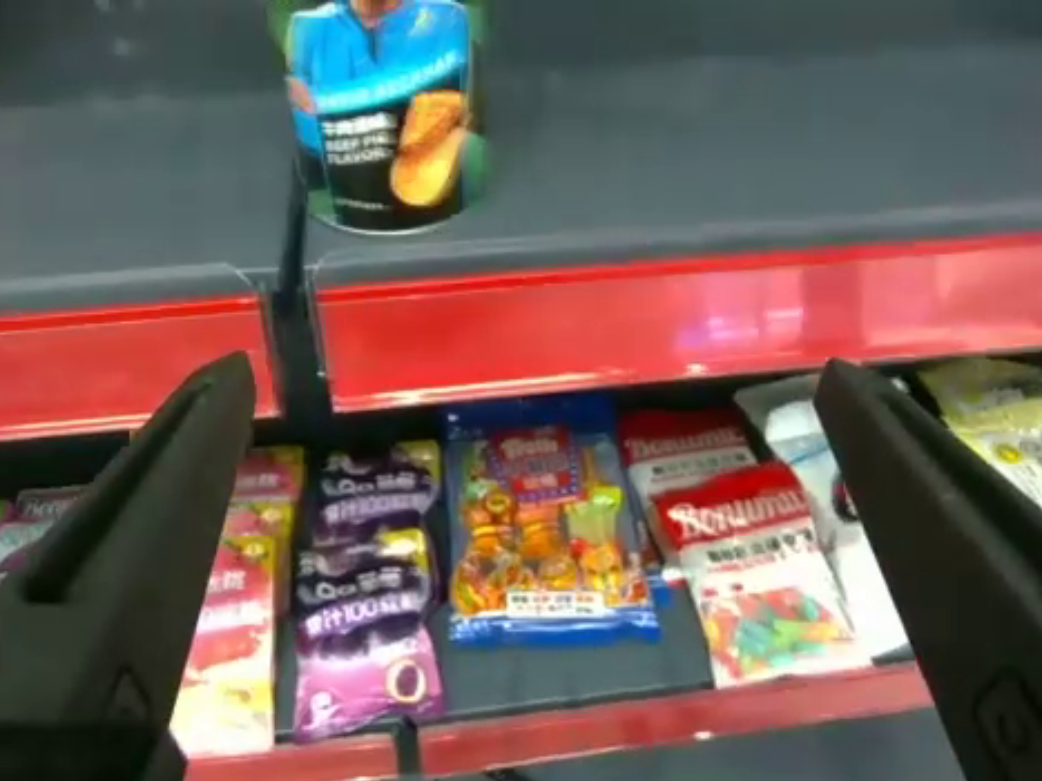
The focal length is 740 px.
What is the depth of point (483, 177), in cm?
24.7
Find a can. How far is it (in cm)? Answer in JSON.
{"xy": [380, 54], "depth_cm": 19.9}
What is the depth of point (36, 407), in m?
0.233
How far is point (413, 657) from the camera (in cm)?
54.4
